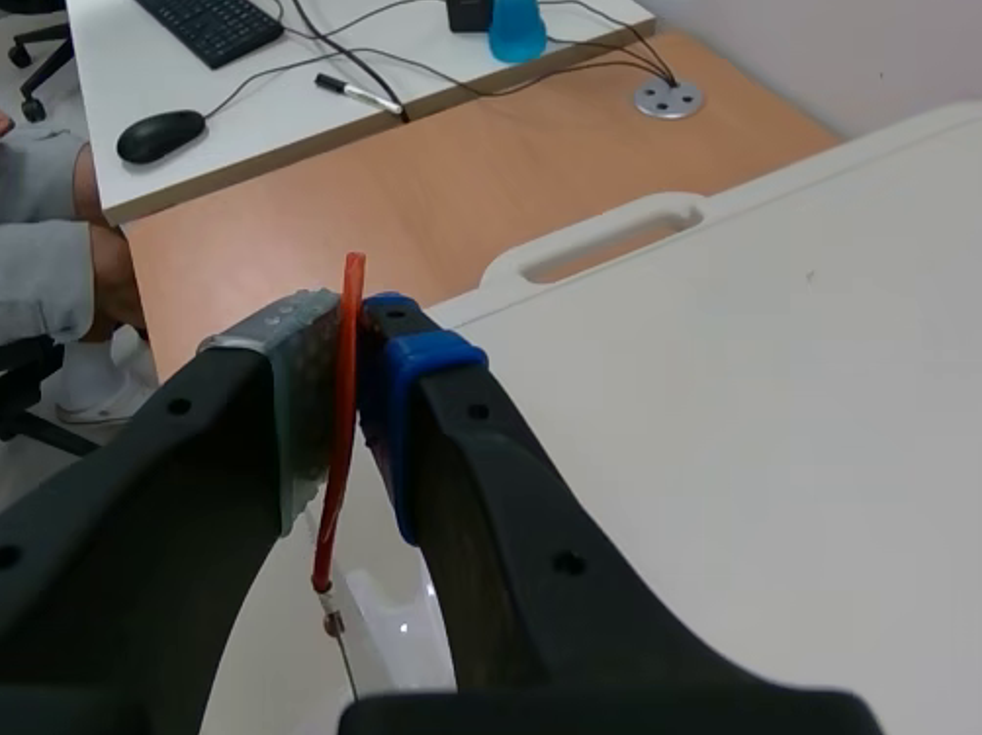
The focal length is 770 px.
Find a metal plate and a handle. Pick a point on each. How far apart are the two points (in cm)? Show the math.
Metal plate: pixel (664, 102), depth ~ 82.6 cm
Handle: pixel (669, 210), depth ~ 42.1 cm
Offset across the image ~ 20.7 cm
Depth offset = 82.6 - 42.1 = 40.5 cm
Total distance = sqrt(offset across the image**2 + depth offset**2) = sqrt(20.7**2 + 40.5**2) = 45.5 cm
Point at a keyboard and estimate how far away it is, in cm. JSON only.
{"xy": [222, 26], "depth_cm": 102.4}
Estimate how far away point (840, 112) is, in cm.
73.9
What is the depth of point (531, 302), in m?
0.382
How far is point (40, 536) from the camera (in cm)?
6.6
